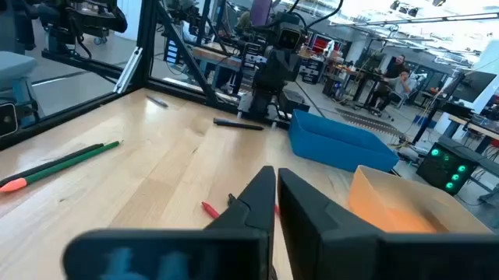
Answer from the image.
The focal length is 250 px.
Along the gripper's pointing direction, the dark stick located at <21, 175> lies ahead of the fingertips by 166 millimetres.
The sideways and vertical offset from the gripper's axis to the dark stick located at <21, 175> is 281 millimetres to the left and 90 millimetres down.
